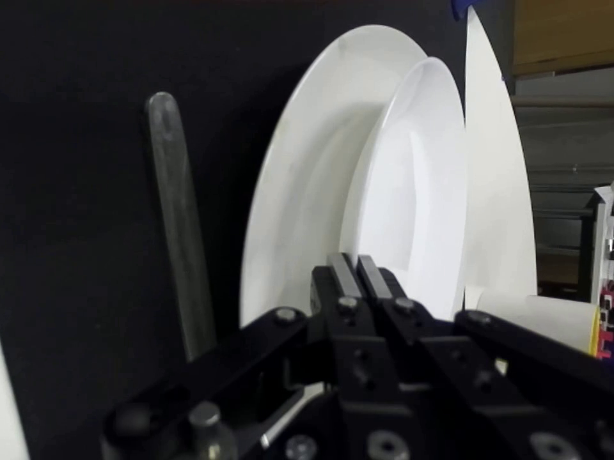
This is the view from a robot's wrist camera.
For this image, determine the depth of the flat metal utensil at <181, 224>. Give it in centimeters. About 15.3 cm from the camera.
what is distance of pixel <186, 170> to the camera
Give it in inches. Roughly 6.0 in.
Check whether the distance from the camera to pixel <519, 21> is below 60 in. nope
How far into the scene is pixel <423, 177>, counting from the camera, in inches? Close to 11.4 in.
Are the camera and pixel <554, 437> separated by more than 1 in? yep
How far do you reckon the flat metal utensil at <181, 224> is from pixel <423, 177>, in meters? ~0.184 m
